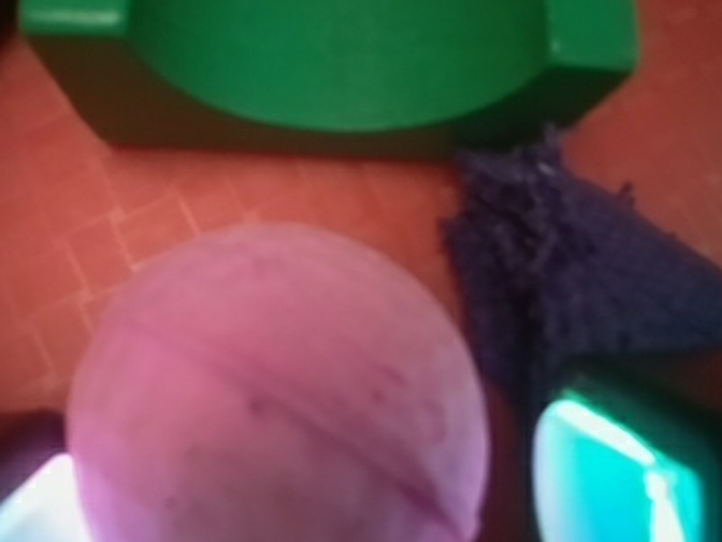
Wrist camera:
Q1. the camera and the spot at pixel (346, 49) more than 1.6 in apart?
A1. Yes

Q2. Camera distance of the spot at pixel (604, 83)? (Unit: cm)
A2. 6.1 cm

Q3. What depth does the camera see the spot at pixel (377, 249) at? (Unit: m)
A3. 0.083 m

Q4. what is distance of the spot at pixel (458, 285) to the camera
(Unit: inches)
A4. 3.2 in

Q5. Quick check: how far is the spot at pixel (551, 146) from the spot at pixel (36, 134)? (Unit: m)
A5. 0.069 m

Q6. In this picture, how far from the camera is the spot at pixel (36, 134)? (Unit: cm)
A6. 8.0 cm

